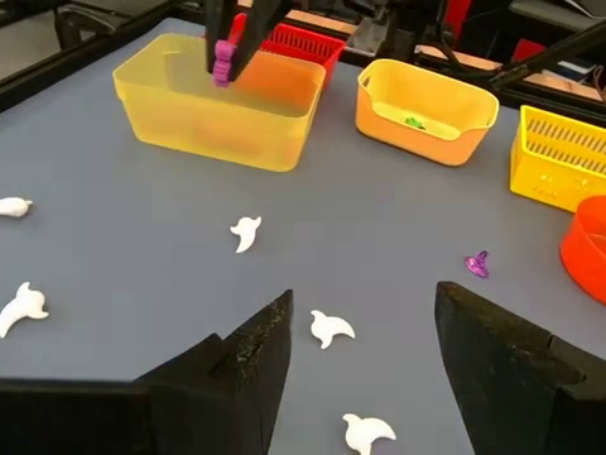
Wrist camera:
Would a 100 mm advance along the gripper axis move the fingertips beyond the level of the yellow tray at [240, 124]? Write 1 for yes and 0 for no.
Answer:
0
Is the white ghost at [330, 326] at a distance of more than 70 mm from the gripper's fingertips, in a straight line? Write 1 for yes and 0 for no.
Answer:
1
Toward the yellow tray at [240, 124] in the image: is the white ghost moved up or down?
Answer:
Up.
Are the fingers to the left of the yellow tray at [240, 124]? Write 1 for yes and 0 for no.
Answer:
0
